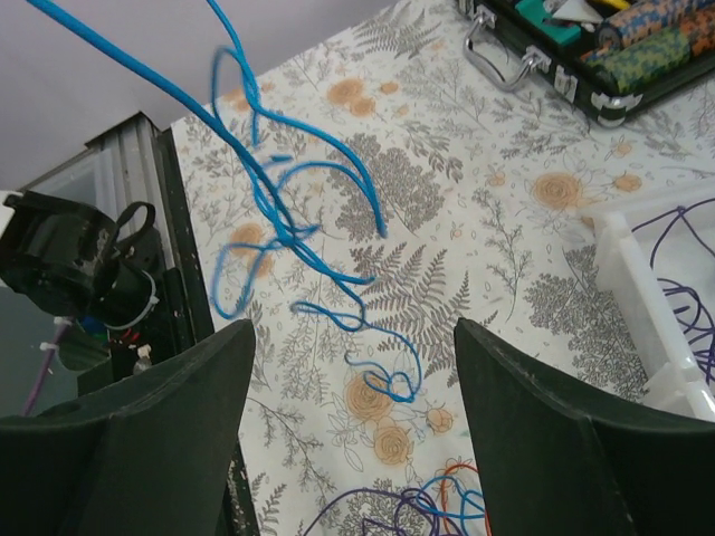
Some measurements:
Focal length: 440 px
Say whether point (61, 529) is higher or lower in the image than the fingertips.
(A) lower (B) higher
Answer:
(A)
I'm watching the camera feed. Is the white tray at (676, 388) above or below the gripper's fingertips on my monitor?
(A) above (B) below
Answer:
(B)
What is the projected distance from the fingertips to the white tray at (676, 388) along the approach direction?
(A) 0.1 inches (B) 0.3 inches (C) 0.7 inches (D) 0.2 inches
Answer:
(C)
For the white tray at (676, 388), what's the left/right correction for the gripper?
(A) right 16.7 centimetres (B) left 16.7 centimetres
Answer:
(A)
